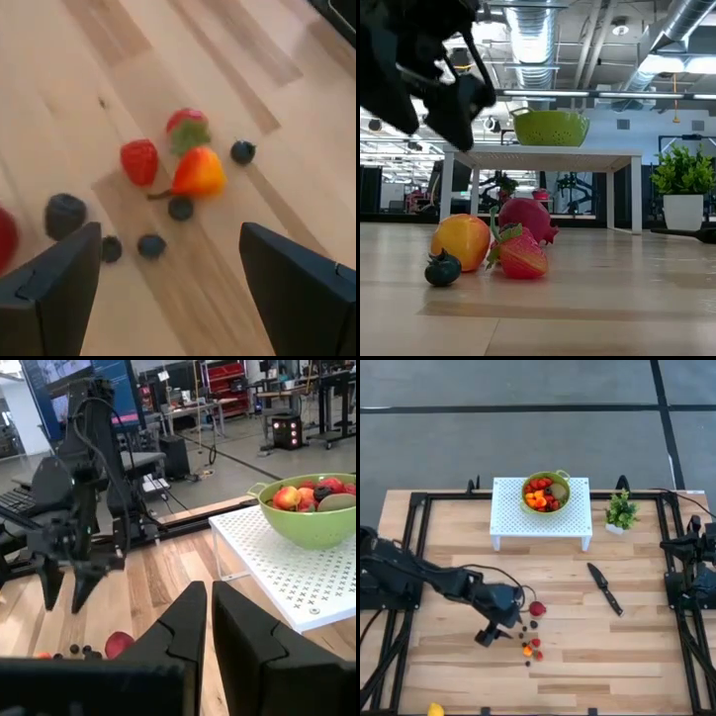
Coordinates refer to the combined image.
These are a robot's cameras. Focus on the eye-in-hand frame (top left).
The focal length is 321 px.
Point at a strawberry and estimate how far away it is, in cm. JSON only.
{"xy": [137, 161], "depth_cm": 18.7}
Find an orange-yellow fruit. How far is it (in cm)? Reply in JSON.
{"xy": [198, 172], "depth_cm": 17.8}
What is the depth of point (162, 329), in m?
0.170
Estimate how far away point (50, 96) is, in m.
0.219
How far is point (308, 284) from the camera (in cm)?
7.0
